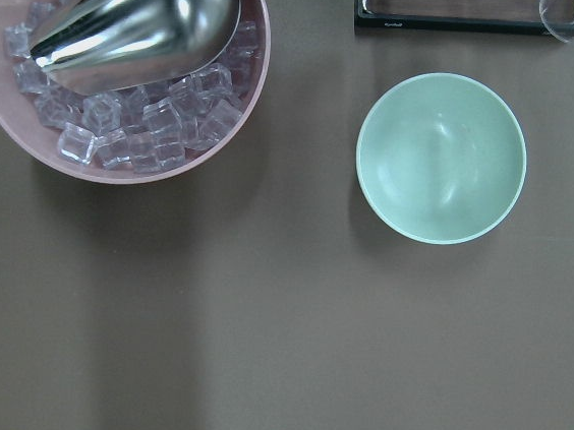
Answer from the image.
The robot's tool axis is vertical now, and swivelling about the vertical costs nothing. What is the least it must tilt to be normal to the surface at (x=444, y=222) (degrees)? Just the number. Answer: 60
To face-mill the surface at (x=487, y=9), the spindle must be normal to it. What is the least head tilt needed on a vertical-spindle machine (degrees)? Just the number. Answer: 1
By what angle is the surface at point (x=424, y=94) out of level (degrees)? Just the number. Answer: 58
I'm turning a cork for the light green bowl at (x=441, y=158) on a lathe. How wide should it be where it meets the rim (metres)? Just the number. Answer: 0.128
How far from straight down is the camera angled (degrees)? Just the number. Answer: 5
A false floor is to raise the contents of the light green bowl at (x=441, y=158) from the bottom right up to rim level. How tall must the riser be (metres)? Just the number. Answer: 0.046
